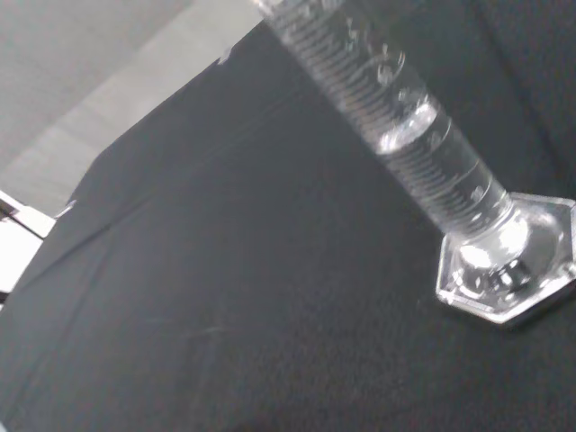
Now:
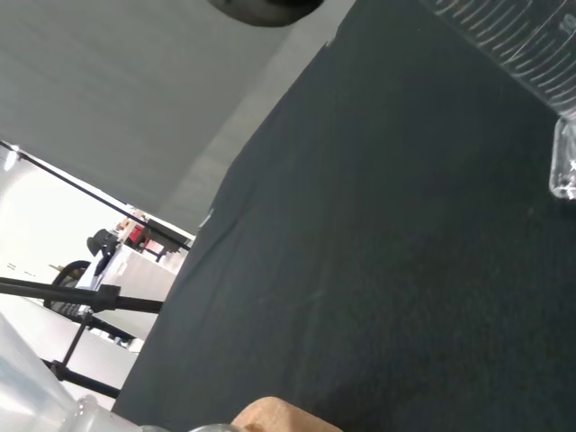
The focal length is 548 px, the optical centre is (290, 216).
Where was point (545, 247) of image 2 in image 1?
[429, 337]
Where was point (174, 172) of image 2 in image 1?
[22, 144]
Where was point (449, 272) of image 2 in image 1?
[347, 338]
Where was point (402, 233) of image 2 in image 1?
[304, 291]
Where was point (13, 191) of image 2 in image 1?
out of view
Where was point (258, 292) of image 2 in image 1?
[141, 312]
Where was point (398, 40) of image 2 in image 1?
[300, 94]
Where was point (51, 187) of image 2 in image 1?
out of view
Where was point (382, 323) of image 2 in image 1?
[282, 372]
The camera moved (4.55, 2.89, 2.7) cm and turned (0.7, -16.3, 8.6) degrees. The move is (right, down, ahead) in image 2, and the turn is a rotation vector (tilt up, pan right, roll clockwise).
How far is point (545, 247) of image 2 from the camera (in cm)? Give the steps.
Match in image 1: (429, 337)
Lens distortion: small
Corrected for the turn = (429, 337) rotated by (-0.7, 16.3, -8.6) degrees = (634, 322)
Parallax in x = 634 - 545 = 89 px
Pixels from centre = 634 - 290 = 344 px
Depth = (focal length · move right - pixels from centre · move ahead) / parallax = (548 · 4.55 - 344 · 2.7) / 89 = (2493.4 - 928.8) / 89 = 1564.6 / 89 = 17.6 cm
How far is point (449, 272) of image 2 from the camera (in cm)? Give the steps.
Match in image 1: (347, 338)
Lens distortion: small
Corrected for the turn = (347, 338) rotated by (-0.7, 16.3, -8.6) degrees = (534, 332)
Parallax in x = 534 - 449 = 85 px
Pixels from centre = 534 - 290 = 244 px
Depth = (focal length · move right - pixels from centre · move ahead) / parallax = (548 · 4.55 - 244 · 2.7) / 85 = (2493.4 - 658.8) / 85 = 1834.6 / 85 = 21.6 cm
